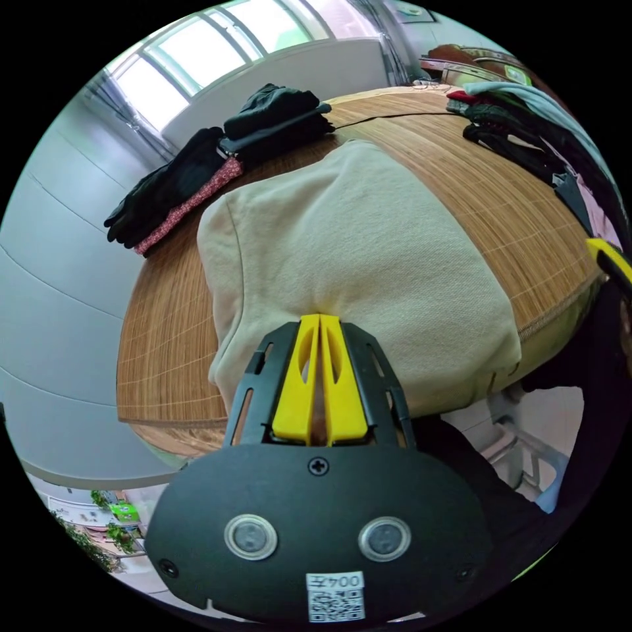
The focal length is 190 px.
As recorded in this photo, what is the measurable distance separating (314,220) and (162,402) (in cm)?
51.8

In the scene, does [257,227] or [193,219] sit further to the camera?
[193,219]

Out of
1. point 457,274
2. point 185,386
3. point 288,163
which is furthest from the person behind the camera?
point 288,163

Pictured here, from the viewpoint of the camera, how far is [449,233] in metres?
0.140

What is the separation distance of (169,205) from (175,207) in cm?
2.9

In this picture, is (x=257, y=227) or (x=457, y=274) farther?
(x=257, y=227)

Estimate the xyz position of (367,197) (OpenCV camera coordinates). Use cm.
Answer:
(5.9, -15.1, 18.9)

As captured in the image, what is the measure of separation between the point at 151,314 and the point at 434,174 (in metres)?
0.916

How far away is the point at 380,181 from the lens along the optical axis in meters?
0.189

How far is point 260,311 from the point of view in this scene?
217 millimetres

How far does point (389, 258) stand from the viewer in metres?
0.155

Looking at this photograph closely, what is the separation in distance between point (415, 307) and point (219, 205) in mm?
339

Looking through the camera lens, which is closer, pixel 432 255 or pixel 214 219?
pixel 432 255

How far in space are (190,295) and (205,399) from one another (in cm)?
27.4

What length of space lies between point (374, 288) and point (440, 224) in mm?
99

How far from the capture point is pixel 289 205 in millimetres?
249

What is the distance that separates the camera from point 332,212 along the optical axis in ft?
0.669

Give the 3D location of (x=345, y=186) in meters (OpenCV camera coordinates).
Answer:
(0.037, -0.183, 0.209)

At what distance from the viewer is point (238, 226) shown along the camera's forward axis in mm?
252

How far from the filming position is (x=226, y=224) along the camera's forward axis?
252 mm

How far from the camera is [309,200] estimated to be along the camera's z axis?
0.798 ft

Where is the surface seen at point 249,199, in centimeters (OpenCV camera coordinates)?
(-11.8, -21.2, 26.5)

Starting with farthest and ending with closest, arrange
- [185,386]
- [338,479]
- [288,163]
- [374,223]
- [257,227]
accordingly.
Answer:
[288,163]
[185,386]
[257,227]
[374,223]
[338,479]
